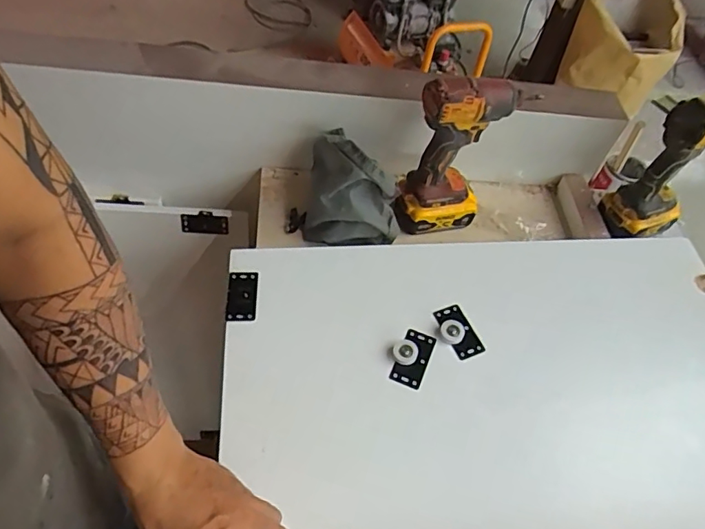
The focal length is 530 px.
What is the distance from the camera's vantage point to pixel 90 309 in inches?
15.02

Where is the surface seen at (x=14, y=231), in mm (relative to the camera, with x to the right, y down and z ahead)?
(-211, -21, 336)

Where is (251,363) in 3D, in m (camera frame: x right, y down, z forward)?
(-0.119, 0.117, 0.626)

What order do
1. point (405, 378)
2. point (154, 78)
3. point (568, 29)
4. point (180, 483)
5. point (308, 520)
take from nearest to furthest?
point (180, 483) → point (308, 520) → point (405, 378) → point (154, 78) → point (568, 29)

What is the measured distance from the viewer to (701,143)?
697 mm

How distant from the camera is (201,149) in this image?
81.6 centimetres

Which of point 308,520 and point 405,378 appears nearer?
point 308,520

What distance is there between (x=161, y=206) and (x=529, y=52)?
222.7 cm

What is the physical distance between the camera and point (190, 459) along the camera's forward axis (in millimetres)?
475

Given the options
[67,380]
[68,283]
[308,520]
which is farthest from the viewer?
[308,520]

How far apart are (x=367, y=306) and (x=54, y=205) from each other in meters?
0.409

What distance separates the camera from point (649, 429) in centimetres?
61.1

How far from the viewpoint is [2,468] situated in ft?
0.999

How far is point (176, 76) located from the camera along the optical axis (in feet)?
2.363

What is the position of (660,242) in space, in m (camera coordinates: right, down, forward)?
(0.467, -0.034, 0.783)

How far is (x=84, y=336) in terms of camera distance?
0.387 meters

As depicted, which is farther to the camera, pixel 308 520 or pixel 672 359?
pixel 672 359

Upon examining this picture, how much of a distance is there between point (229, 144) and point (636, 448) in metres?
0.684

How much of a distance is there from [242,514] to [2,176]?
326 mm

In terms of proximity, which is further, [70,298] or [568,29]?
[568,29]

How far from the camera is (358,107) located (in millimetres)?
757

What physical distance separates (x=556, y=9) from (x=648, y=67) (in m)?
0.542

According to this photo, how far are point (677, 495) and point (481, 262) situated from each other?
0.353 metres
